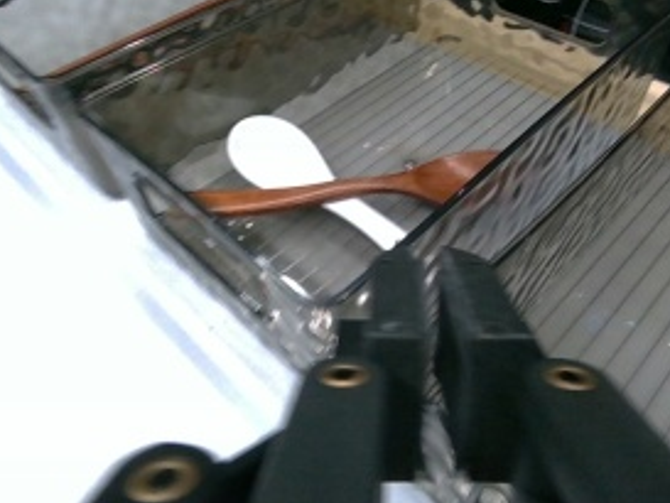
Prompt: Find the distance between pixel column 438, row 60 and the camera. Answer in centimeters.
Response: Somewhere near 36.2 centimeters.

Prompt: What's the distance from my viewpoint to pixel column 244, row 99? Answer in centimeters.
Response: 31.0 centimeters.

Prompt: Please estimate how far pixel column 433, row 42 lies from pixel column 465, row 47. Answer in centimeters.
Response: Roughly 2.4 centimeters in a straight line.

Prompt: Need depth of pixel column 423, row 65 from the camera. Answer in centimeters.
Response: I'd say 36.1 centimeters.

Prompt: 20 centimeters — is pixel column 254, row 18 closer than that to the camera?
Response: Nope.

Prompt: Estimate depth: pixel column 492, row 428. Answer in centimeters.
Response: Its depth is about 7.3 centimeters.

